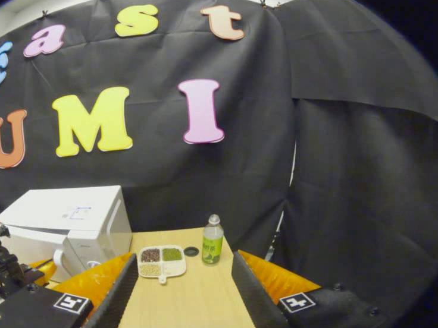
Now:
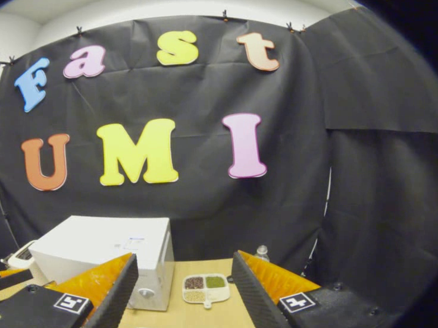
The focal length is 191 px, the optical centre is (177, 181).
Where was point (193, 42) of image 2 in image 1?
[153, 14]
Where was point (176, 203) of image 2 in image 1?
[131, 171]
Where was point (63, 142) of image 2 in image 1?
[21, 118]
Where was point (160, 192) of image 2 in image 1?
[115, 161]
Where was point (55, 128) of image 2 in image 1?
[13, 105]
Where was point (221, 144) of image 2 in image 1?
[177, 109]
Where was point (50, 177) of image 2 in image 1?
[9, 154]
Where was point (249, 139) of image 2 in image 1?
[206, 105]
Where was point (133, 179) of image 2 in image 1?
[88, 148]
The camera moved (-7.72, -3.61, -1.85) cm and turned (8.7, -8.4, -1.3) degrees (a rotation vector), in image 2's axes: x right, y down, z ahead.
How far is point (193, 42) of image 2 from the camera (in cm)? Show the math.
Same point in image 1: (153, 14)
Lens distortion: too large to triangulate
Estimated depth ≈ 68.5 cm
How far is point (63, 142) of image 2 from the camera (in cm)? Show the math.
Same point in image 1: (21, 118)
Lens distortion: too large to triangulate
Estimated depth ≈ 79.1 cm
